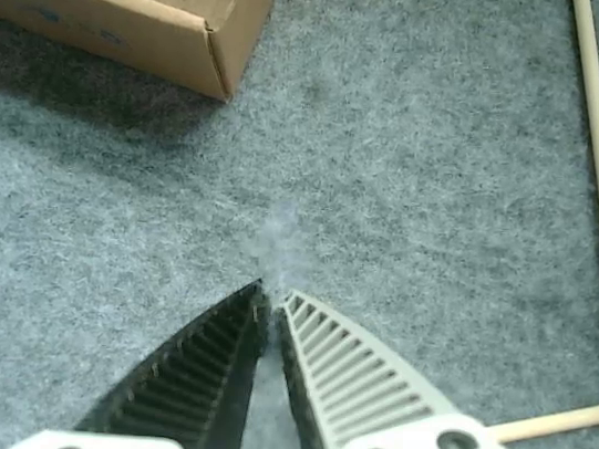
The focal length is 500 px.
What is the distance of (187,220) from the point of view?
18.1cm

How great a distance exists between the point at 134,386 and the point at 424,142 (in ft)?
0.447

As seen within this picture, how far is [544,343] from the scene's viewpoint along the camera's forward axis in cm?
17.7

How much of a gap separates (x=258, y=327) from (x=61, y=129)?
0.374ft

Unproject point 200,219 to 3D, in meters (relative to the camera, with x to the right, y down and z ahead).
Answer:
(-0.036, -0.002, 0.181)

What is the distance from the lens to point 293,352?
0.113 metres

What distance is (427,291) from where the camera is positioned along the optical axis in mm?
179

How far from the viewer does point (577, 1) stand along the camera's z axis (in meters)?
0.192

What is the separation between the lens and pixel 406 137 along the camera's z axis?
18.7 cm

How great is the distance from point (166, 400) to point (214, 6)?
0.504 ft

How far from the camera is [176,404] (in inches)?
3.56

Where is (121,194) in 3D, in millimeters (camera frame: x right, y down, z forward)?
(-65, -11, 182)

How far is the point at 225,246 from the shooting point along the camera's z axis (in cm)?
18.0

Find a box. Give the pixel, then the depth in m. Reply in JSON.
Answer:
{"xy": [109, 20], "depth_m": 0.151}

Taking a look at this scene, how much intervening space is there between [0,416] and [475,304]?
0.168m
